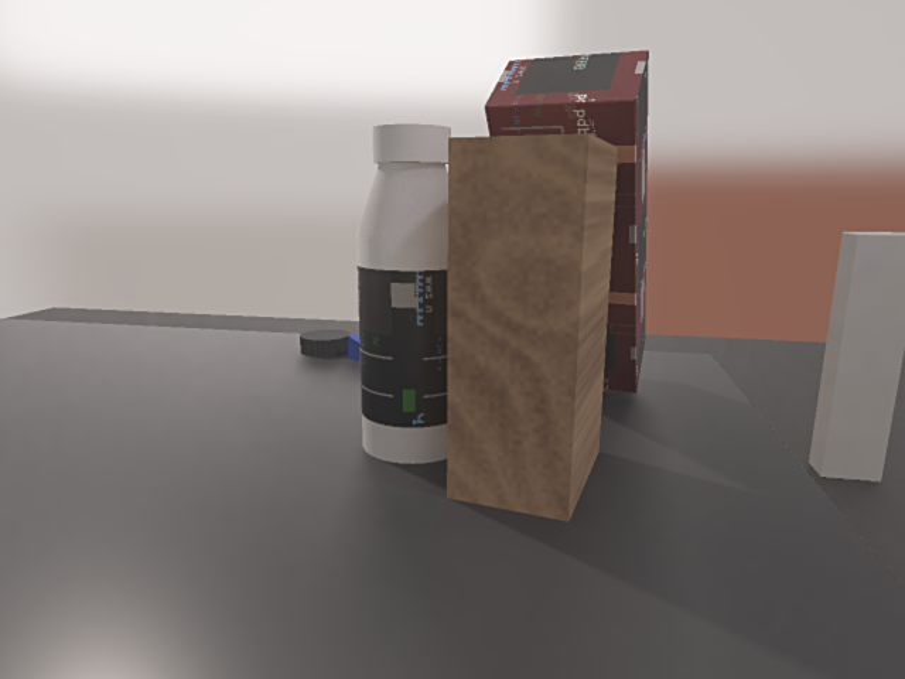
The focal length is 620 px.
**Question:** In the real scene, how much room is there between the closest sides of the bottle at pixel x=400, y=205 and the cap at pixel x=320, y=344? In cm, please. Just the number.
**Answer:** 13

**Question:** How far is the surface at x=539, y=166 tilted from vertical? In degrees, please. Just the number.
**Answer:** 0

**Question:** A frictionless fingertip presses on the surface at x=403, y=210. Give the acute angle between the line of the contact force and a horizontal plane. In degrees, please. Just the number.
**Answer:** 20

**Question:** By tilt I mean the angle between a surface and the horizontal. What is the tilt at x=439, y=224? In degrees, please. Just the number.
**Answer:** 70

